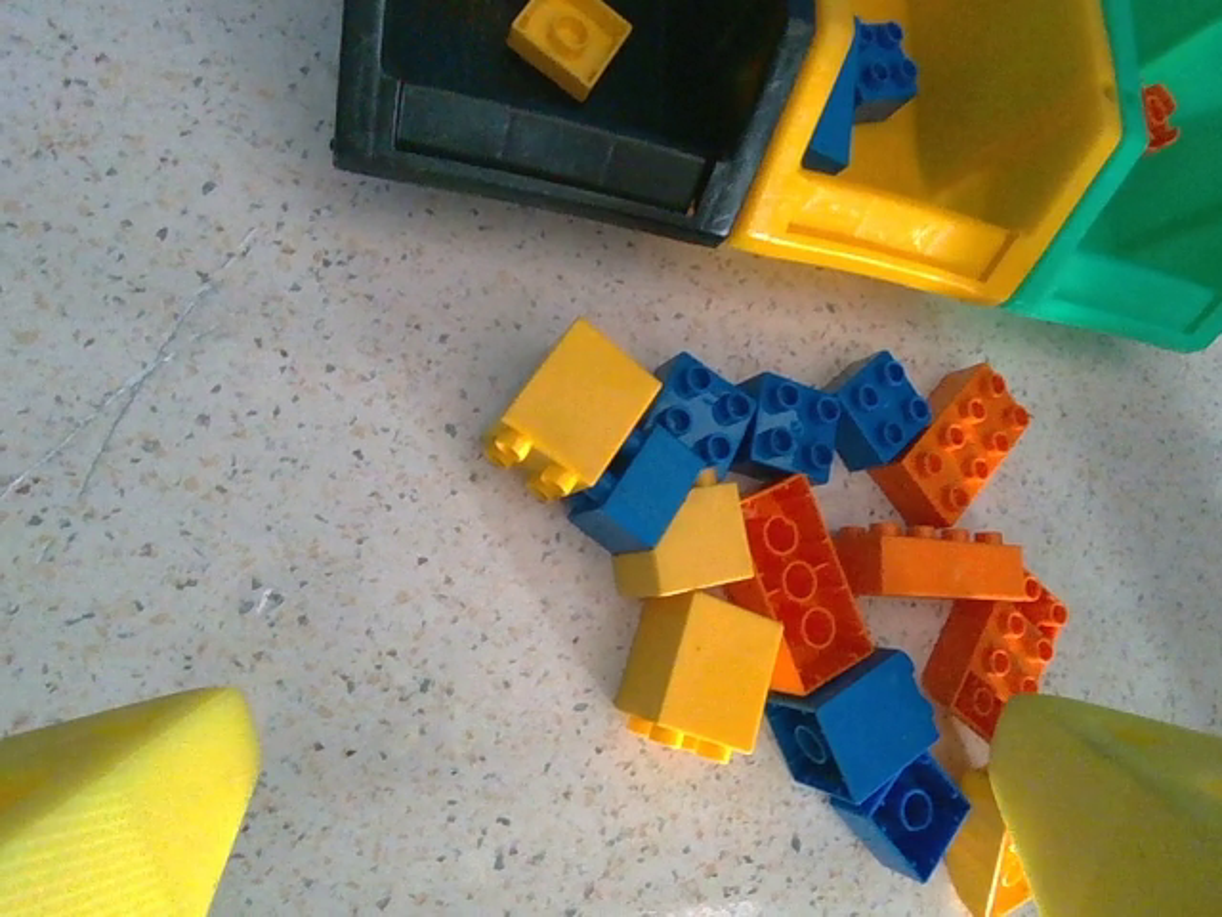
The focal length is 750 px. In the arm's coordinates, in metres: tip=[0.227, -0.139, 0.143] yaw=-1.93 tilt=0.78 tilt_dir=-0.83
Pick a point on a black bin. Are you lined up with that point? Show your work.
Black bin: at (535, 163)
Spot straight below the gripper: (434, 663)
Error right in the image ~ 0.015 m
Error up in the image ~ 0.140 m
Image right, in the arm's axes = (cos(yaw), sin(yaw)) = (cos(-1.93), sin(-1.93)) = (-0.352, -0.936)
Image up, in the arm's axes = (-sin(yaw), cos(yaw)) = (0.936, -0.352)
Move = error right * image right + error up * image up = 0.015 * (-0.352, -0.936) + 0.140 * (0.936, -0.352) = (0.126, -0.063) m
New position = tip + move = (0.227, -0.139) + (0.126, -0.063) = (0.353, -0.202) m
Distance to move = sqrt(0.126**2 + (-0.063)**2) = 0.141 m
Lined up (within 0.02 m)? 0.141 >= 0.02, so no
